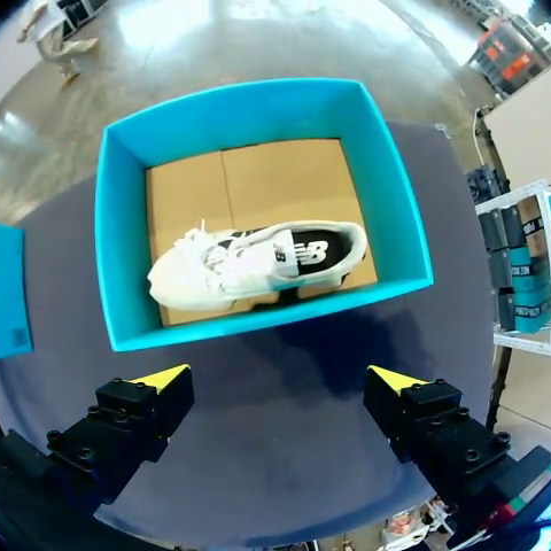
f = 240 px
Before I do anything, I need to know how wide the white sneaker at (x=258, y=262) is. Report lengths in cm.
8 cm
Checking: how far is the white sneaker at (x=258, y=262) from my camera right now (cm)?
26 cm
